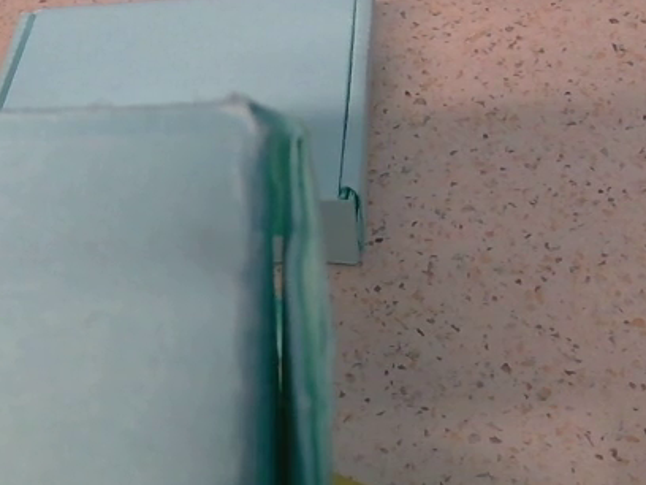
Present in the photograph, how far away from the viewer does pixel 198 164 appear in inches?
2.97

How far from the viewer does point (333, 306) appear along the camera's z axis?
0.752ft

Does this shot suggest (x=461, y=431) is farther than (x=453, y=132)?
No

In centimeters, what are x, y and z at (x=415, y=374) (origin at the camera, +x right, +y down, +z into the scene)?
(3.1, 4.5, 21.4)

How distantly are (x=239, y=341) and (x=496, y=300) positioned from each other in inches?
6.89

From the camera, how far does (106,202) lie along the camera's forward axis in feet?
0.23

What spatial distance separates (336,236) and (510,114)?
97 mm

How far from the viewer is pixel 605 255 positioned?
8.97 inches

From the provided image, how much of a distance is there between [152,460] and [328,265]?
0.18m

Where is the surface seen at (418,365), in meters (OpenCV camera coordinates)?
(0.033, 0.042, 0.215)

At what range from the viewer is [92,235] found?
2.66 inches

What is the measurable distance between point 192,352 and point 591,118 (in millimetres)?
237

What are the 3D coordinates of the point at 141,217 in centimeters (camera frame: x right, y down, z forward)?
(-2.1, -0.3, 7.0)

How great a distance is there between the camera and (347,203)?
203mm

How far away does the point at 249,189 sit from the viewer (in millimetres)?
74

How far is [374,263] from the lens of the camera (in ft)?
0.77

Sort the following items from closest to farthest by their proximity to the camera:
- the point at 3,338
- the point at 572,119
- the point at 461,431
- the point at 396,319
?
the point at 3,338 < the point at 461,431 < the point at 396,319 < the point at 572,119

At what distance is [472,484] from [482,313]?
58 millimetres

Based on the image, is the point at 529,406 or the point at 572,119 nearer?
the point at 529,406

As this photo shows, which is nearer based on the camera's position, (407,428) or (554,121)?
(407,428)

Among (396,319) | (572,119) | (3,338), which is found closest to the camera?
(3,338)

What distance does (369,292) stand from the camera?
230 millimetres

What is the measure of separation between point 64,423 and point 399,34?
0.879ft
